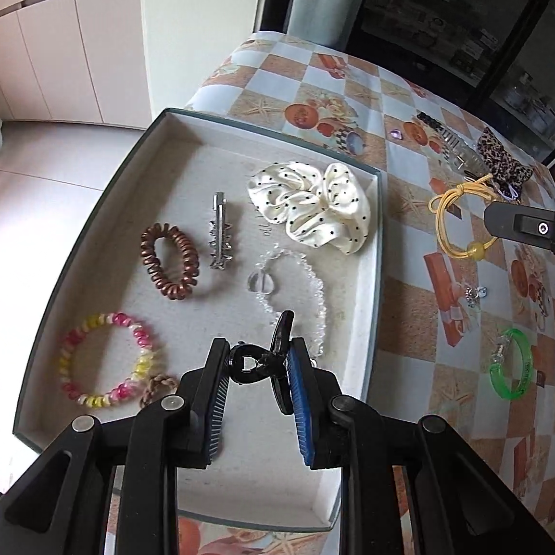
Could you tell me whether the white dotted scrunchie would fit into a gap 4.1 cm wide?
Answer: No
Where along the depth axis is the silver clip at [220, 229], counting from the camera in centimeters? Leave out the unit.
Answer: 22.2
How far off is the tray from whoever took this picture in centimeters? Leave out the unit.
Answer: 25.9
